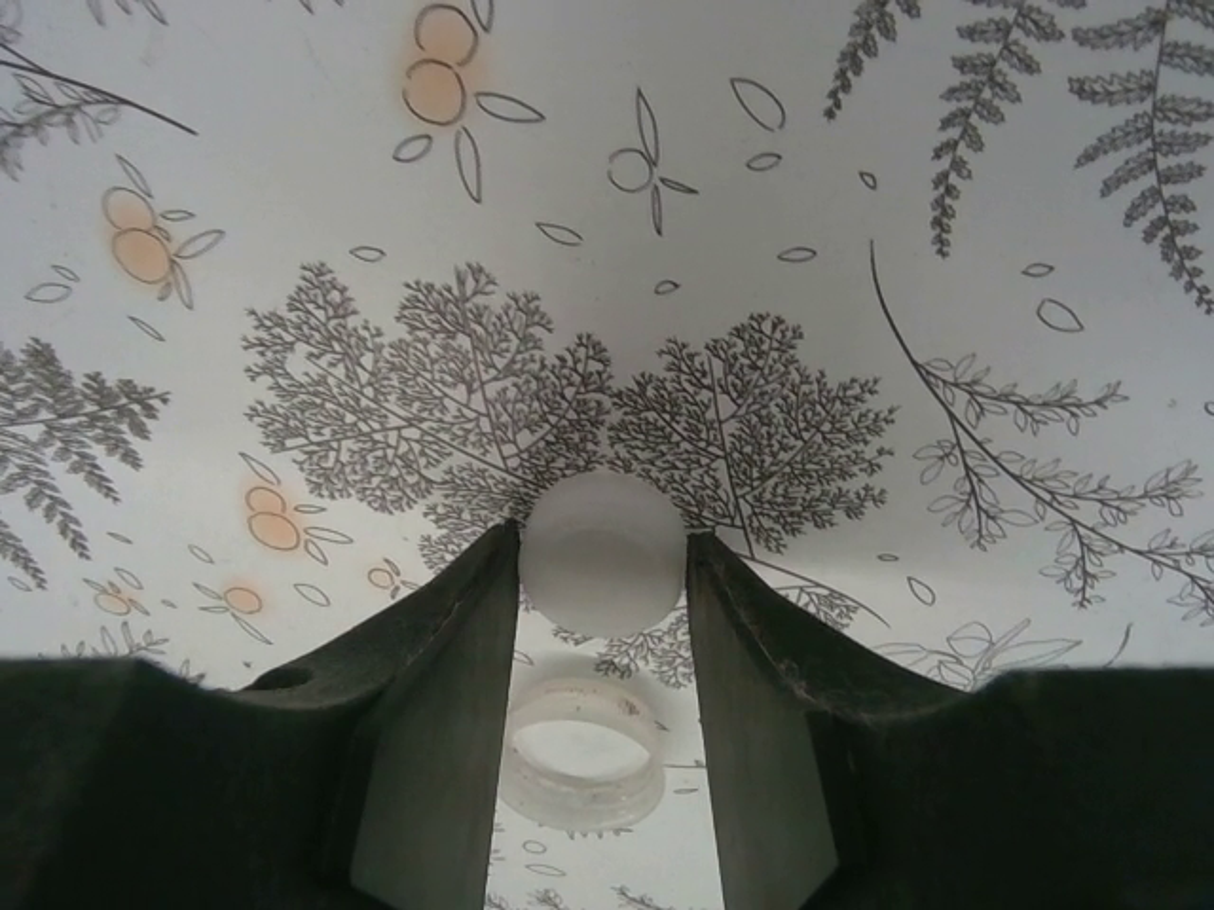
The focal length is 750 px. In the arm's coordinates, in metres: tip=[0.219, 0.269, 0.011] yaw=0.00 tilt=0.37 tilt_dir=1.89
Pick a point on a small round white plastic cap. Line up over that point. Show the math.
Small round white plastic cap: pixel (604, 539)
Going straight down, the gripper lands at: (602, 547)
Offset right in the image ~ 0.001 m
Offset up in the image ~ 0.010 m
Image right, in the arm's axes = (cos(yaw), sin(yaw)) = (cos(0.00), sin(0.00)) = (1.000, 0.000)
Image up, in the arm's axes = (-sin(yaw), cos(yaw)) = (0.000, 1.000)
Move = offset right * image right + offset up * image up = 0.001 * (1.000, 0.000) + 0.010 * (0.000, 1.000) = (0.001, 0.010) m
Goal = tip + move = (0.219, 0.269) + (0.001, 0.010) = (0.220, 0.279) m
Length of the move = sqrt(0.001**2 + 0.010**2) = 0.010 m
Lined up to begin with (within 0.02 m)? 0.010 < 0.02, so yes
